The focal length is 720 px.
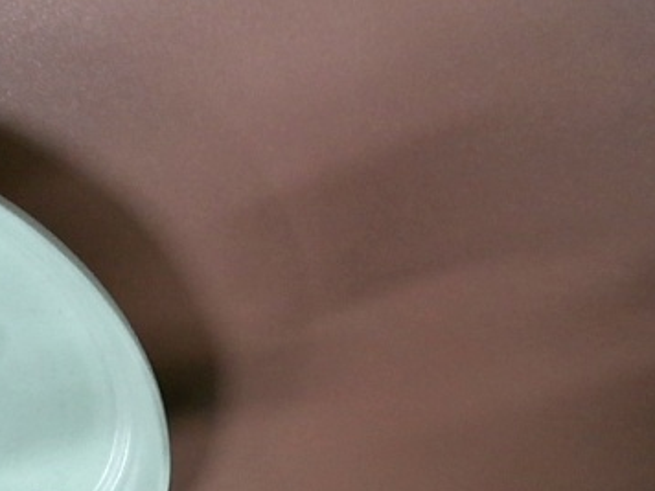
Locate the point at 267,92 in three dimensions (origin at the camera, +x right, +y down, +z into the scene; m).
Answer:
(-0.017, -0.043, 0.202)

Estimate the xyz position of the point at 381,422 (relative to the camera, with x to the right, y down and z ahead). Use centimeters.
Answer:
(1.9, 6.3, 25.1)

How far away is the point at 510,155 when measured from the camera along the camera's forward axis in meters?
0.211

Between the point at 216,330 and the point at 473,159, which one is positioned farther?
the point at 216,330

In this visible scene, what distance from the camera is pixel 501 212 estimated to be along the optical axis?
0.718 feet

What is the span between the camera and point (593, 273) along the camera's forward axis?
0.229 metres

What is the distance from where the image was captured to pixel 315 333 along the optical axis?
0.770ft

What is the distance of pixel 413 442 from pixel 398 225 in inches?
3.35

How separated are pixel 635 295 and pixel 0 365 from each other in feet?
0.688

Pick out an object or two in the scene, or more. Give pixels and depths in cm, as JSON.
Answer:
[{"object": "pale mint green plate", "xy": [70, 376], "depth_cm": 23.4}]

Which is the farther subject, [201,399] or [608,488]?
[608,488]

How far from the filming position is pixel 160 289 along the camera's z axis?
226 millimetres

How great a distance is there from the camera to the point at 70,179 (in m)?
0.210

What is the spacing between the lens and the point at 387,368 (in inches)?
9.50

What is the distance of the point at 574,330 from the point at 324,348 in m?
0.083

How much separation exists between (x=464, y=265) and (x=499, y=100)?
0.172ft

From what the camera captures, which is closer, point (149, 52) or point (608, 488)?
point (149, 52)

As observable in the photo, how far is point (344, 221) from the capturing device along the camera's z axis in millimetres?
219
